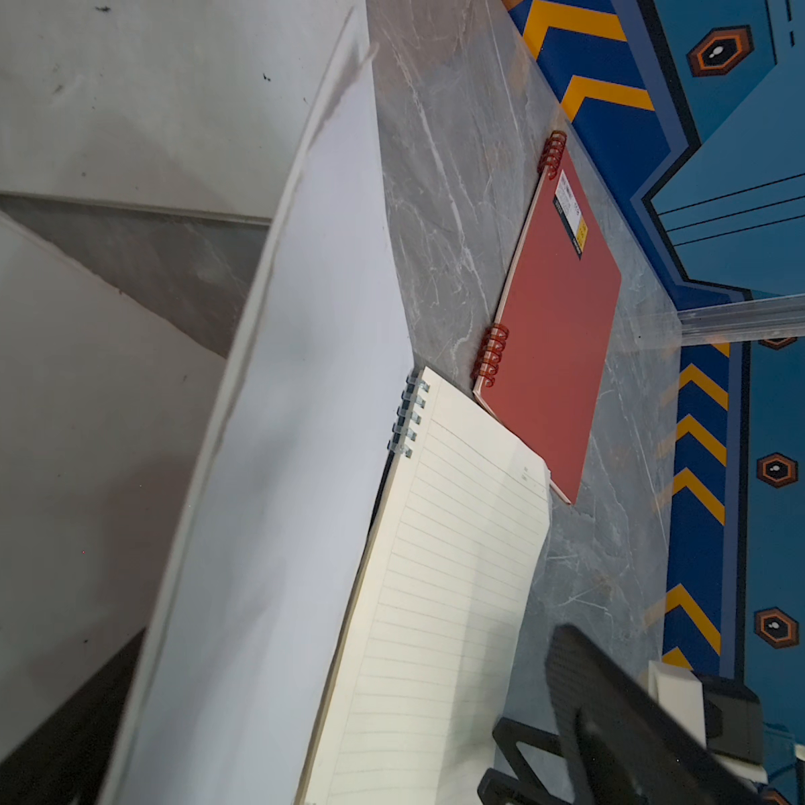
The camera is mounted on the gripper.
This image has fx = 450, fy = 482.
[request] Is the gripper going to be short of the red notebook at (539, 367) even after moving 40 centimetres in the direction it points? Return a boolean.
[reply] false
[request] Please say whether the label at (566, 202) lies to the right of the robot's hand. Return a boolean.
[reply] true
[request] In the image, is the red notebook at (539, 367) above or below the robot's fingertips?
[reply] above
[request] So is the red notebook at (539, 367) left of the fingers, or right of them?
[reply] right
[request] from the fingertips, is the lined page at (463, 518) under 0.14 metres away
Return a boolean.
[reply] false
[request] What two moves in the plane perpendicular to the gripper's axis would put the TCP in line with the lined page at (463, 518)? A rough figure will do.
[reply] right by 7 centimetres; down by 12 centimetres
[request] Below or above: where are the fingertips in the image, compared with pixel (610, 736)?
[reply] above
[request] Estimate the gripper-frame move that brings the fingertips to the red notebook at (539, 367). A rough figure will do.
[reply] right by 15 centimetres; down by 6 centimetres; forward by 28 centimetres
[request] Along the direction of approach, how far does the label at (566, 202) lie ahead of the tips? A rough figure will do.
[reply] about 38 centimetres
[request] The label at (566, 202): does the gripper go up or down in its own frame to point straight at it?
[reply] up
